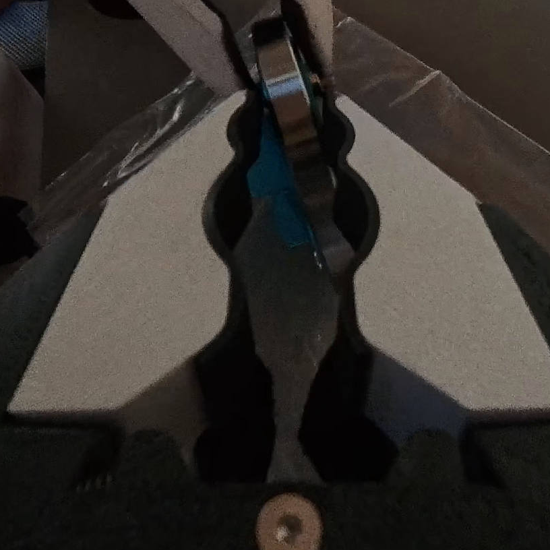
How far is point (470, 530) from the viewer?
55 mm

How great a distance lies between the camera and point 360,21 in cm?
24.6

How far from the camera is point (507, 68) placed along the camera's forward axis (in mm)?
228

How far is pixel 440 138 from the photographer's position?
223 millimetres

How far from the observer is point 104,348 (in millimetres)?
75

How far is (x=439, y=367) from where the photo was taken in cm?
7.1

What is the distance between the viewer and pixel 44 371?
0.073 m

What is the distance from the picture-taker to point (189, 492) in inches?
2.32

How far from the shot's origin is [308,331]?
0.693 feet
